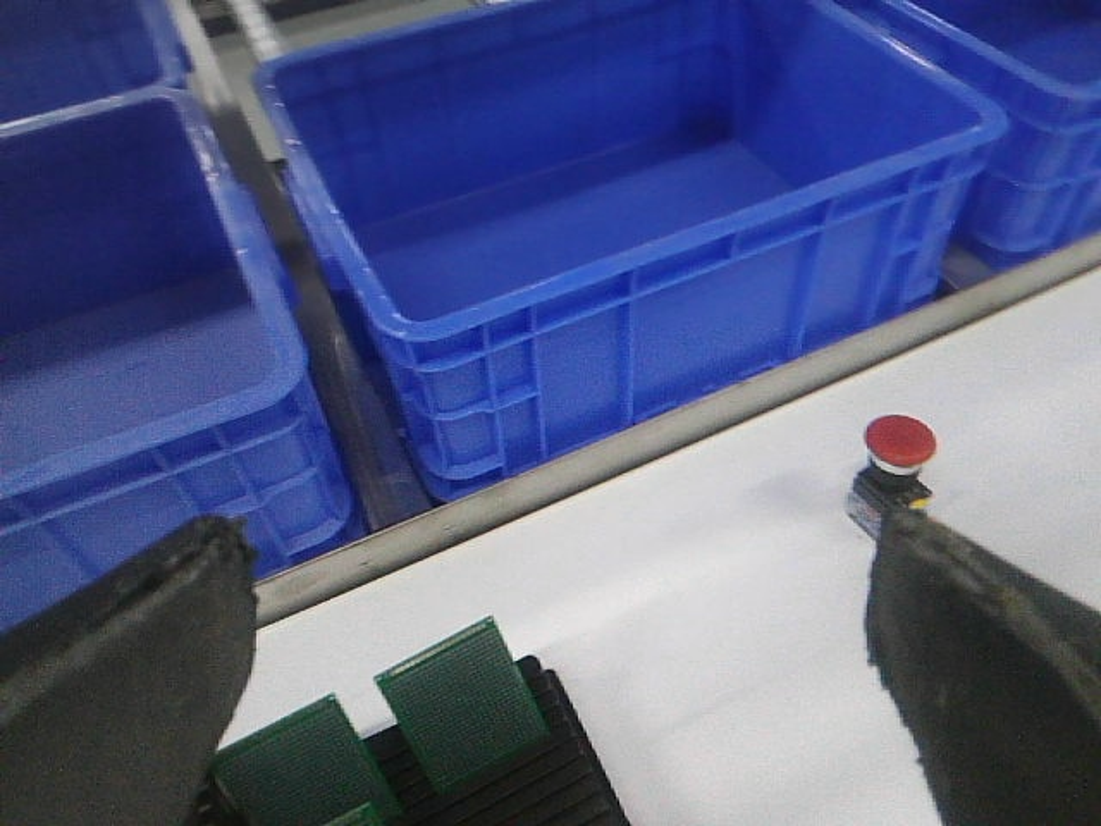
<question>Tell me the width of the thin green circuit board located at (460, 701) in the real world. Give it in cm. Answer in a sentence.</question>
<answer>The thin green circuit board located at (460, 701) measures 5.8 cm across.</answer>
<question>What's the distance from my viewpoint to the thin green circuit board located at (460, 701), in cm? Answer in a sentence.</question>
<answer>The picture puts the thin green circuit board located at (460, 701) at a depth of 39.3 cm.</answer>
